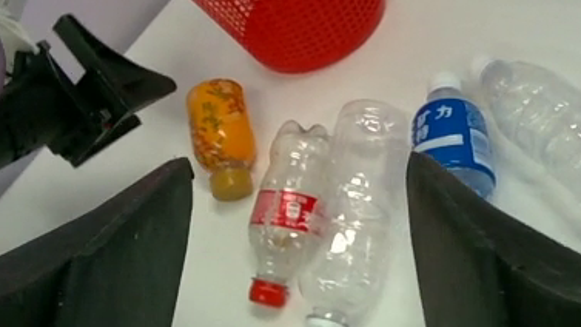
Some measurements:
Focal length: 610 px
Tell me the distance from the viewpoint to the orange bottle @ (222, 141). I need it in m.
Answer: Around 0.590 metres.
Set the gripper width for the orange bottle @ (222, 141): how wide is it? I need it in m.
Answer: roughly 0.060 metres
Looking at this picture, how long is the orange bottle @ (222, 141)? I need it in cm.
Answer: I'd put the orange bottle @ (222, 141) at 12.1 centimetres.
